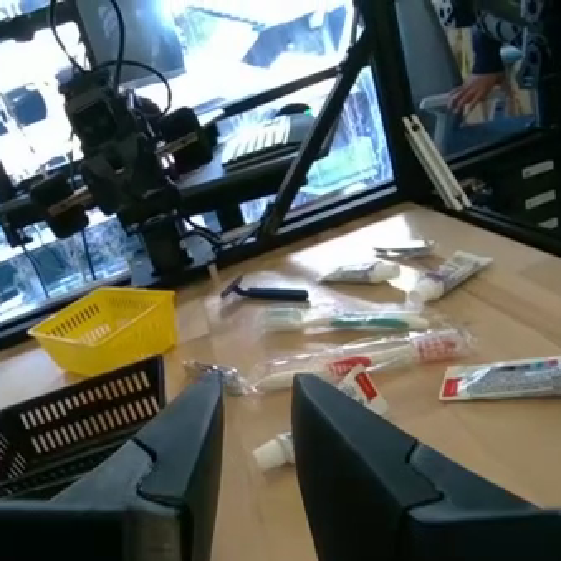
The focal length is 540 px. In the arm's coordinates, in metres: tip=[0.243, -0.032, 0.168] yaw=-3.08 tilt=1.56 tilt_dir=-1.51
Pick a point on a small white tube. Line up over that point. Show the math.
Small white tube: at (543, 378)
Going straight down, the gripper lands: below the picture
Gap right in the picture ≈ 0.159 m
Gap up in the picture ≈ 0.199 m
Picture right, in the arm's axes = (cos(yaw), sin(yaw)) = (cos(-3.08), sin(-3.08)) = (-0.998, -0.062)
Picture up, in the arm's axes = (-sin(yaw), cos(yaw)) = (0.062, -0.998)
Move = gap right * picture right + gap up * picture up = 0.159 * (-0.998, -0.062) + 0.199 * (0.062, -0.998) = (-0.146, -0.208) m
Target = tip + move = (0.243, -0.032) + (-0.146, -0.208) = (0.097, -0.240) m
Distance to move = sqrt((-0.146)^2 + (-0.208)^2) = 0.254 m
Lined up to begin with (within 0.02 m)? 0.254 >= 0.02, so no
